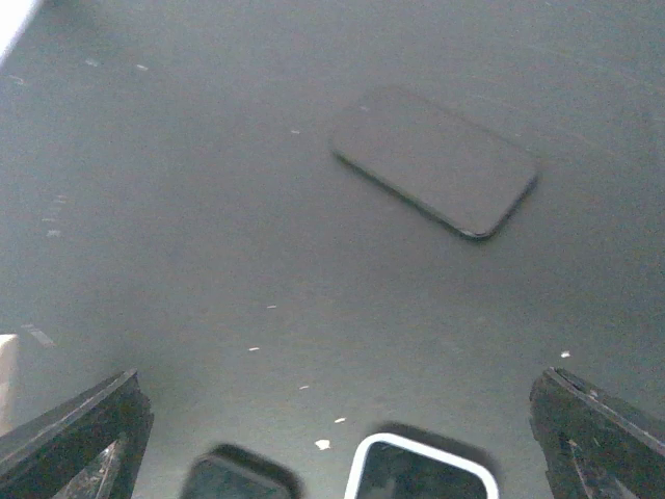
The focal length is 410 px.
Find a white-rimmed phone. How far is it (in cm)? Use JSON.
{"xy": [393, 467], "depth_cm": 22.8}
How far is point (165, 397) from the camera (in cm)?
29.7
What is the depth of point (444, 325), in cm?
25.8
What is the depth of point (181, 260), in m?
0.34
